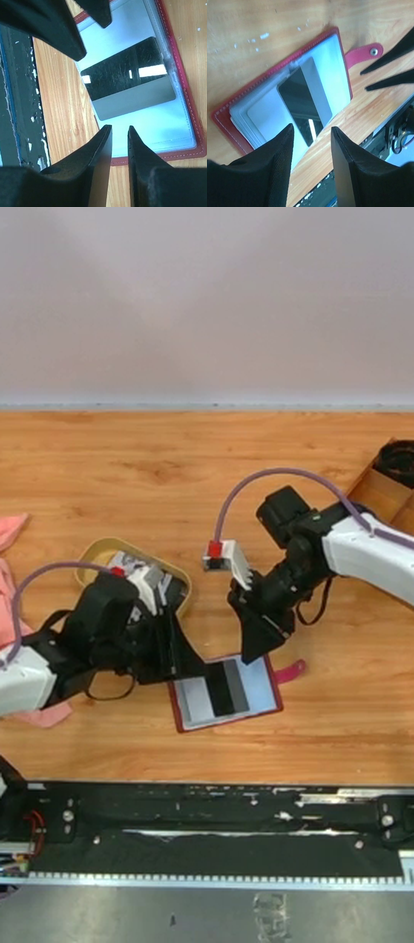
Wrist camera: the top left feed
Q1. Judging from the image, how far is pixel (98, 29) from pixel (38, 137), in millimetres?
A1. 180 millimetres.

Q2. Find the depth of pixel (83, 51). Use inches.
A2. 5.6 inches.

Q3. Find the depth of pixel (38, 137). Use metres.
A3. 0.311 metres.

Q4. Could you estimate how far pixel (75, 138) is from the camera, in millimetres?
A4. 266 millimetres.

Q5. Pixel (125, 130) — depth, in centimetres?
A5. 20.5 centimetres.

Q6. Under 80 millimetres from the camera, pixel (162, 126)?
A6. No.

